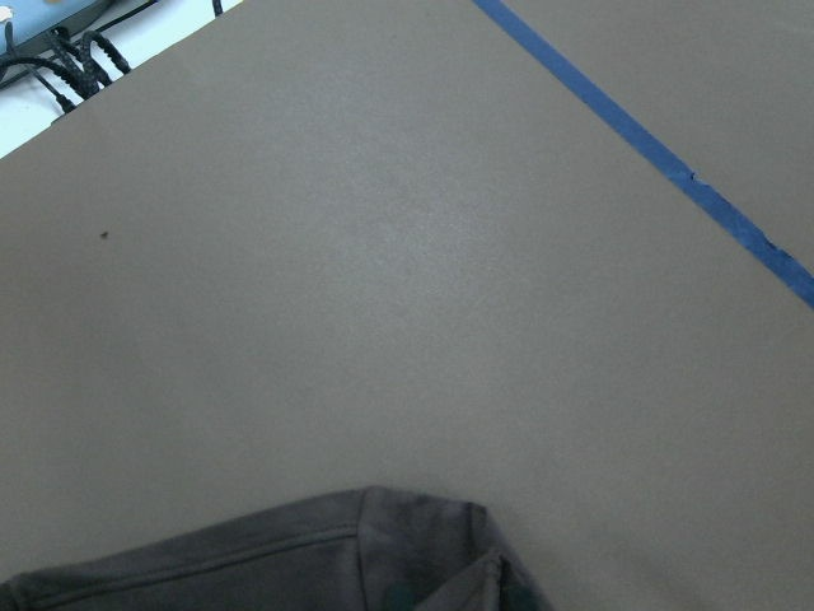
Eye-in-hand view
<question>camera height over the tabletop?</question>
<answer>22.4 cm</answer>
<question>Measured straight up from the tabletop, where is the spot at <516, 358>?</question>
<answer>0.0 cm</answer>
